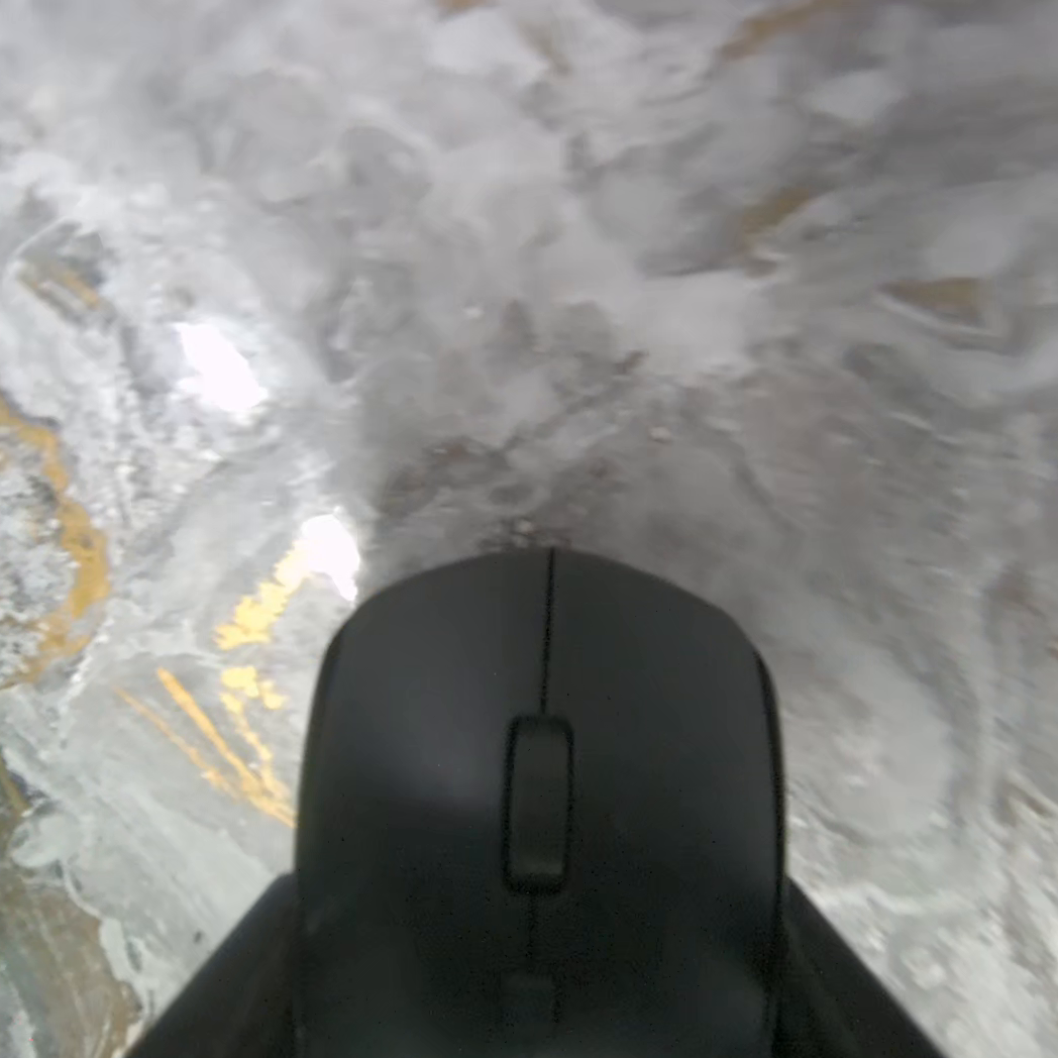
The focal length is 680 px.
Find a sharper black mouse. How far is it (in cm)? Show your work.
Pixel: (587, 695)
Edges: (297, 859), (782, 859)
Apparent size = 782 - 297 = 485 px
Actual size ≈ 5.5 cm
Distance from the camera = focal length * actual size / apparent size = 680 * 5.5 / 485 = 7.7 cm
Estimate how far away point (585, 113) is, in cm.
8.8
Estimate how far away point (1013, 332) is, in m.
0.098
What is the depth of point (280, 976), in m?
0.080
